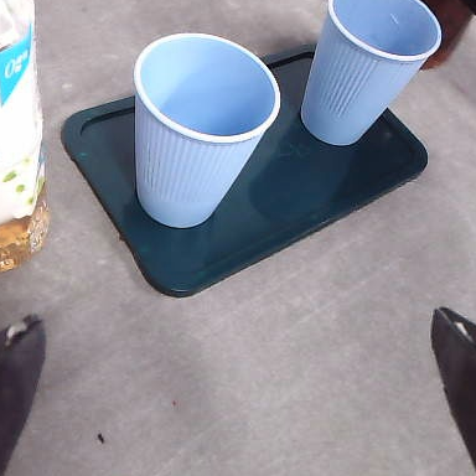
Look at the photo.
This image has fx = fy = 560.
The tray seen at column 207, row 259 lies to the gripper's left.
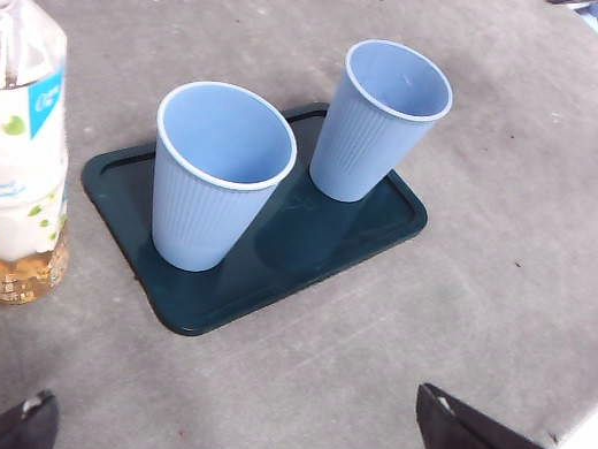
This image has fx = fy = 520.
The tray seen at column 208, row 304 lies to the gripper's left.
